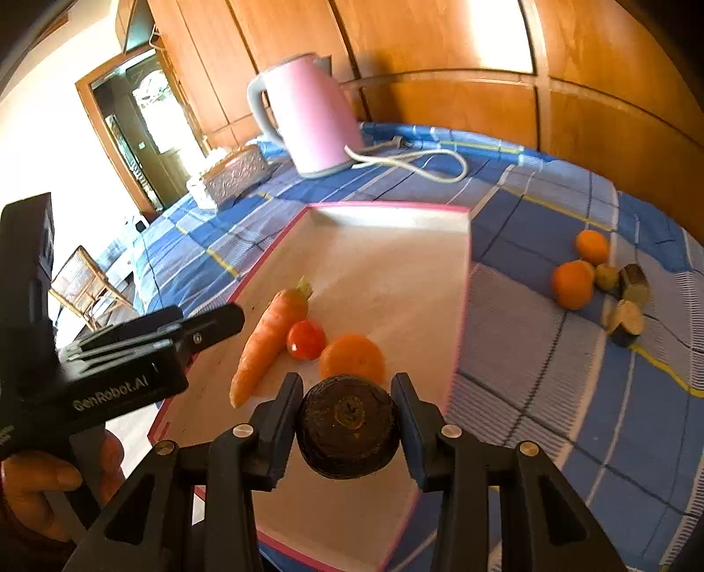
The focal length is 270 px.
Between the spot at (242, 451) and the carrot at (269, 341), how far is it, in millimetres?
Around 129 mm.

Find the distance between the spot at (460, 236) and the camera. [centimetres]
Around 24.5 cm.

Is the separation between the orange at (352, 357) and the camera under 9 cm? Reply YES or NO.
NO.

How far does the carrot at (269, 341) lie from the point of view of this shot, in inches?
Around 7.6 in.

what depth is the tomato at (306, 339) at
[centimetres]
Around 18.6 cm.

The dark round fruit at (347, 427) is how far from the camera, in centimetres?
Around 9.2 cm.

